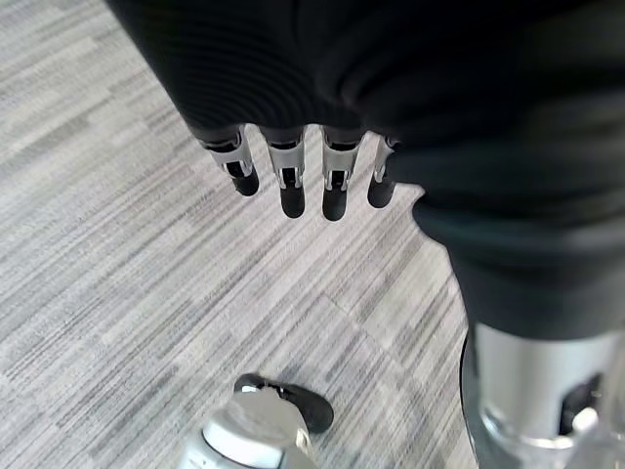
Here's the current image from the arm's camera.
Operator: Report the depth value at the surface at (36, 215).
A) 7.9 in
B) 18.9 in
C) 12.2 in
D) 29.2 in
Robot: B
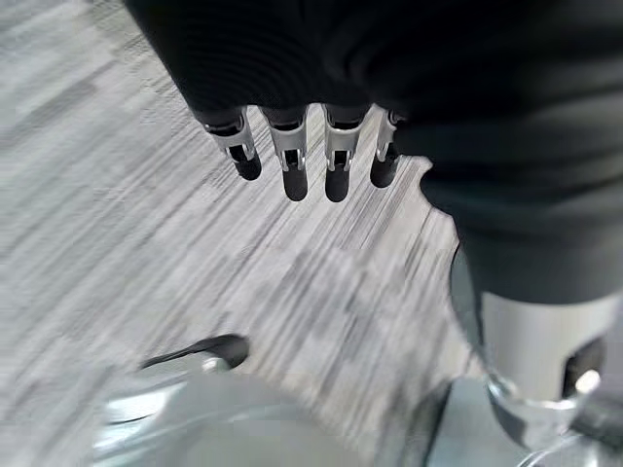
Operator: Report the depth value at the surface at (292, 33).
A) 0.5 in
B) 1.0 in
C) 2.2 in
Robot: C
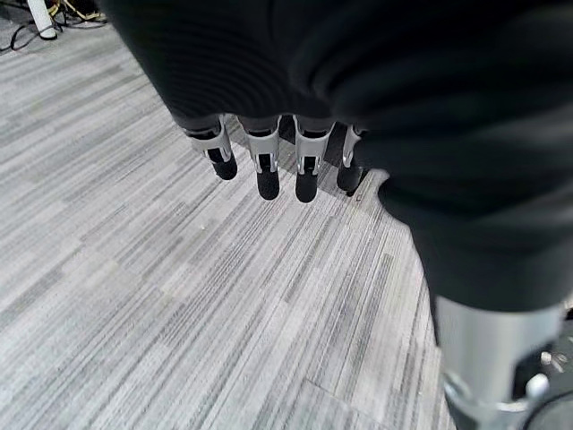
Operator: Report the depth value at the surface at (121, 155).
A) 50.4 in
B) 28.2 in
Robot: B
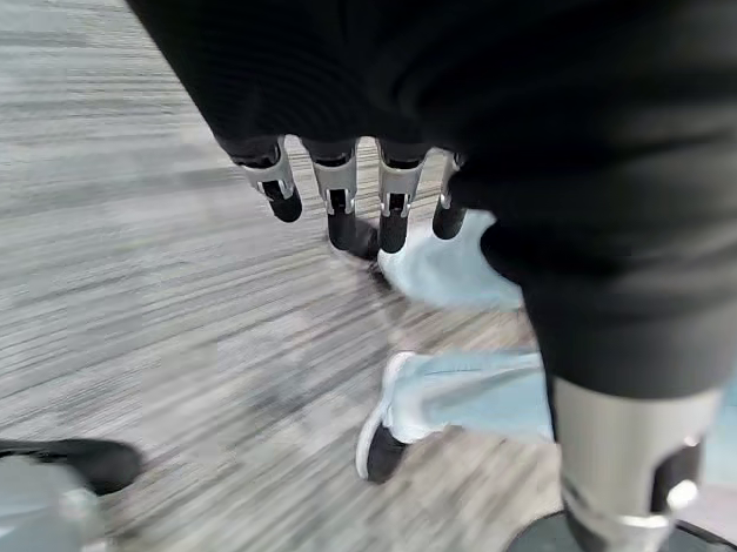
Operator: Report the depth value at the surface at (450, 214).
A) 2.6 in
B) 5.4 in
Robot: B
